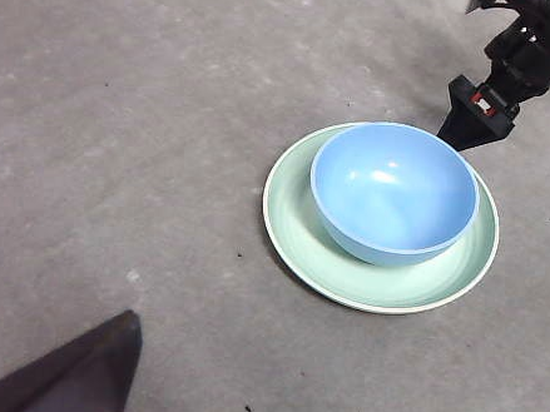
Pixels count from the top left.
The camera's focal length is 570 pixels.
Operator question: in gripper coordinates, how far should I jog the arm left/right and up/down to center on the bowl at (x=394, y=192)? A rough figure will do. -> Right by 3 cm, then down by 11 cm
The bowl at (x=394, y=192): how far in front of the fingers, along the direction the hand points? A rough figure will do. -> 37 cm
